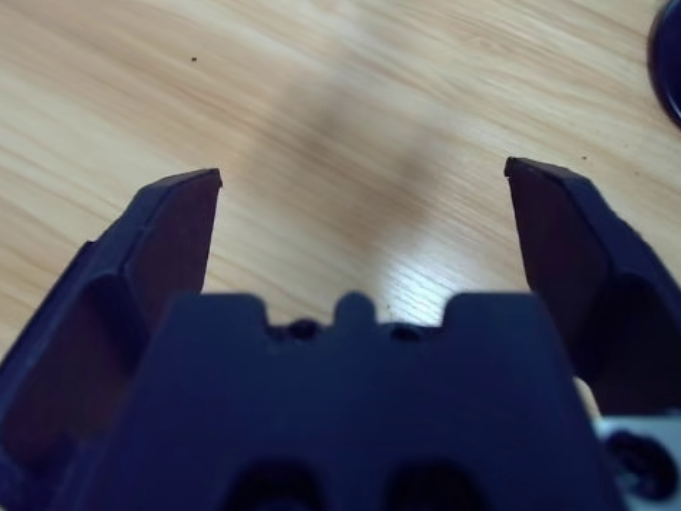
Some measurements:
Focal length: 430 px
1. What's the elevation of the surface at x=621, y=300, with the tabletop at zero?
16.5 cm.
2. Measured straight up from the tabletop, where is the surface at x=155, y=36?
0.0 cm.
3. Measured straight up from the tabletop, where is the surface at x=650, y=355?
17.1 cm.
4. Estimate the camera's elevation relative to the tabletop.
24.4 cm.
